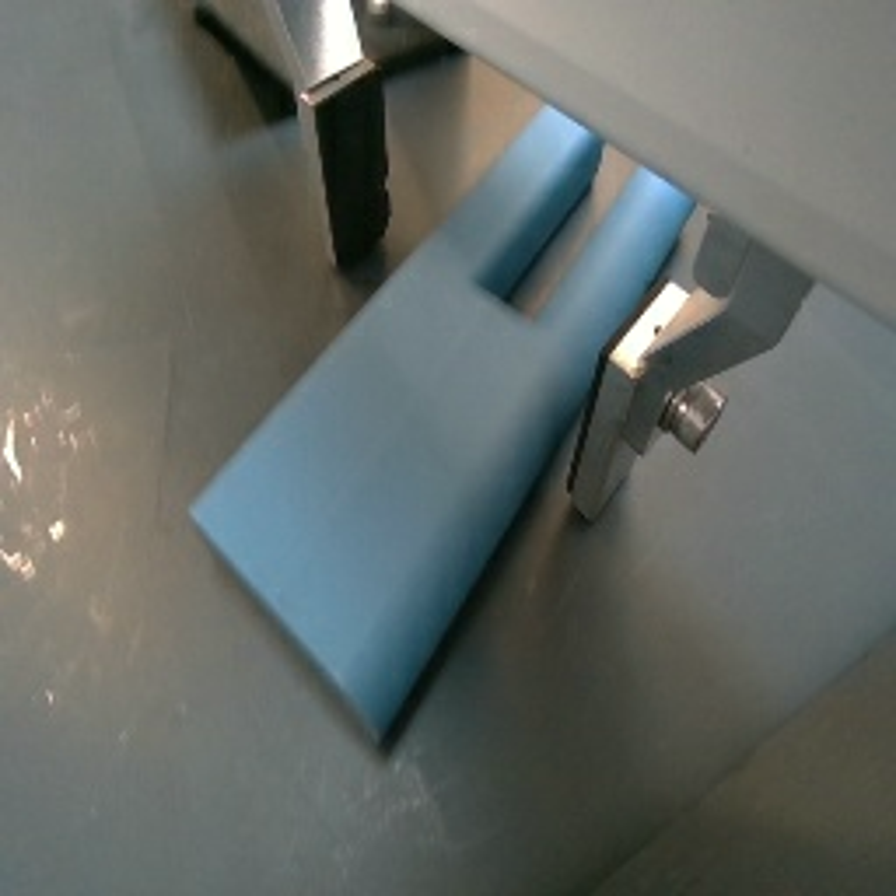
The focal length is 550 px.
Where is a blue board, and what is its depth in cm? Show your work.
Position in the image: (376, 495)
Edge pixels: (332, 344), (542, 470)
Span in the image = sqrt((542 - 332)^2 + (470 - 344)^2) = 245 px
Real span: about 5.4 cm
Depth = focal length * real span / span in the image = 550 * 5.4 / 245 = 12.1 cm
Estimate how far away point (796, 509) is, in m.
0.132
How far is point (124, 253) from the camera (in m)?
0.175
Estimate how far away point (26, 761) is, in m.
0.110
